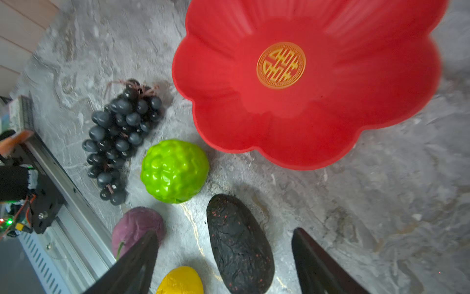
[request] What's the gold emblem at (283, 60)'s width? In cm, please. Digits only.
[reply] 5.9
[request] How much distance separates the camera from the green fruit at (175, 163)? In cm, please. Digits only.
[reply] 16.4
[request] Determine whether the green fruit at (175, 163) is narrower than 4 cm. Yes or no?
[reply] No
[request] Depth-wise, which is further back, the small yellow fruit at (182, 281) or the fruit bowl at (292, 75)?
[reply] fruit bowl
